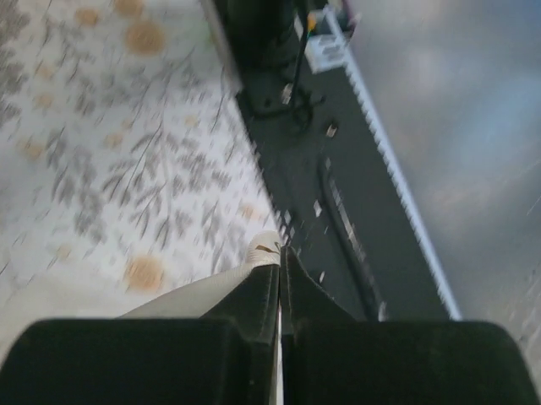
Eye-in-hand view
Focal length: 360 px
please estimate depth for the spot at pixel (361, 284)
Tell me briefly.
Around 30.7 cm.

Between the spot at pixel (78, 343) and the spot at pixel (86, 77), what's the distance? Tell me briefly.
Close to 35.5 cm.

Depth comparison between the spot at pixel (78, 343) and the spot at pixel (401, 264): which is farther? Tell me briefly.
That's the spot at pixel (401, 264).

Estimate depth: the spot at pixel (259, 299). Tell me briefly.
The camera is 8.9 cm from the spot at pixel (259, 299).

